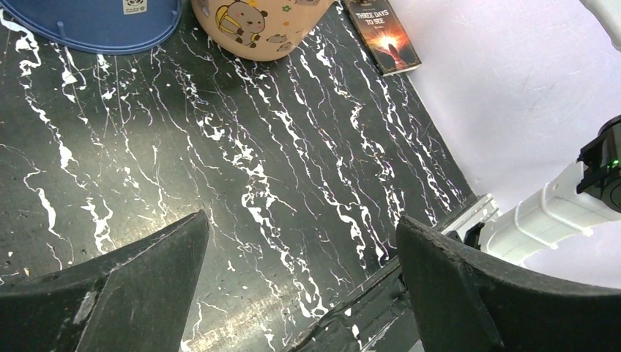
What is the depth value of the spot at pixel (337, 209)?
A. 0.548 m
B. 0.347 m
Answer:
A.
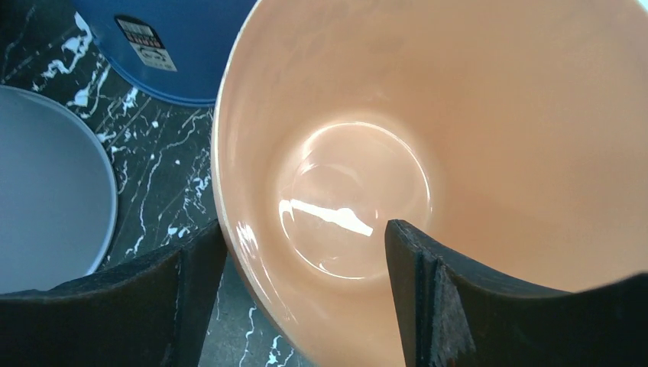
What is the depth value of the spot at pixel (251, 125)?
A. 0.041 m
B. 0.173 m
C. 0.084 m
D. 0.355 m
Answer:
B.
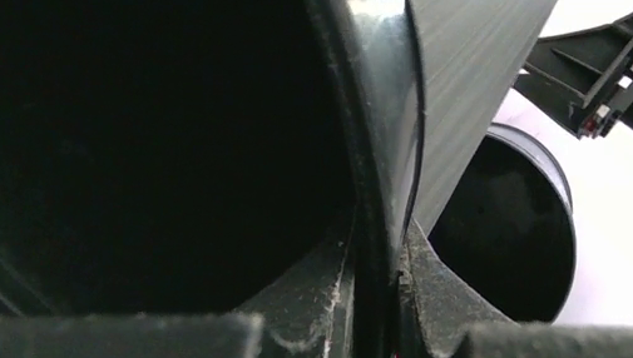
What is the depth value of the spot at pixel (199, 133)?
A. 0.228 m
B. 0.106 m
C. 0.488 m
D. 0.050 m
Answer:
A.
